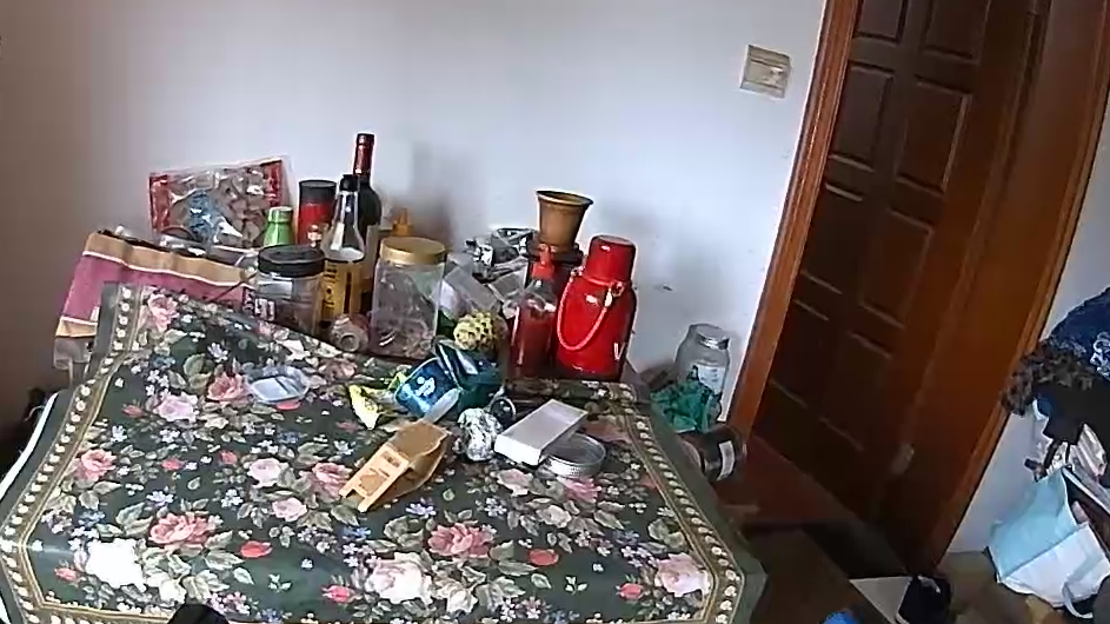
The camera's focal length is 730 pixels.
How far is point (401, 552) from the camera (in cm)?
62.8
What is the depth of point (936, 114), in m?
1.702
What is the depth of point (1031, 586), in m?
1.297
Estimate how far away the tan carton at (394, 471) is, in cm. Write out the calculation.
True span: about 11.8 cm
Endpoints: (357, 509), (440, 426)
Apparent span = sqrt((440 - 357)^2 + (509 - 426)^2) = 117 px
Distance from the camera = focal length * true span / apparent span = 730 * 11.8 / 117 = 73.6 cm
